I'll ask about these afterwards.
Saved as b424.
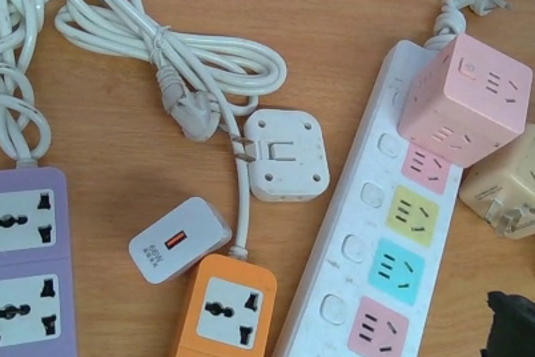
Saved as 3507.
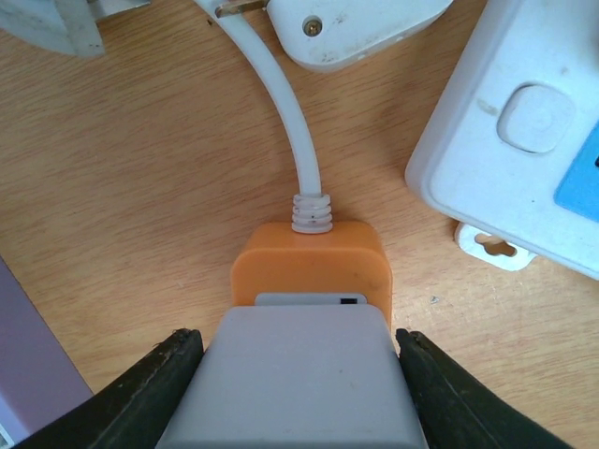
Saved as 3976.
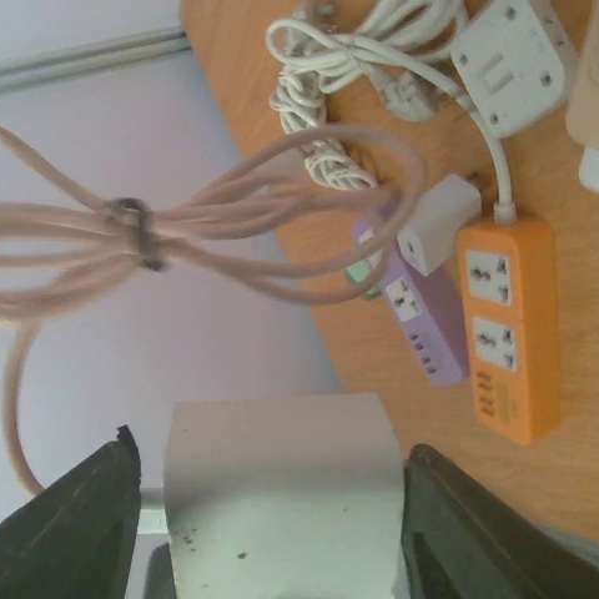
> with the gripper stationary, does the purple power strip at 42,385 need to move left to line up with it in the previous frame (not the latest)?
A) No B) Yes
A
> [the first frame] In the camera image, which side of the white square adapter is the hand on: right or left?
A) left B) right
B
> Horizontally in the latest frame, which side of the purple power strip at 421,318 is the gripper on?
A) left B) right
A
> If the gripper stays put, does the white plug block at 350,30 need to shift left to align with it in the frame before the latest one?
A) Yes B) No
A
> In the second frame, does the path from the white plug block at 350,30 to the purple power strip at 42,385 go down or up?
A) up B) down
B
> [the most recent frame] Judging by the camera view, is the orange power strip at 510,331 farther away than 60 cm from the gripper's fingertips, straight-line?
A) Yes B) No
B
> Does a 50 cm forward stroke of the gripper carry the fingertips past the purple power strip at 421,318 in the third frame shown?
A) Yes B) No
A
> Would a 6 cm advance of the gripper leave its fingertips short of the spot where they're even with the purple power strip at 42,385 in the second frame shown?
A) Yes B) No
B
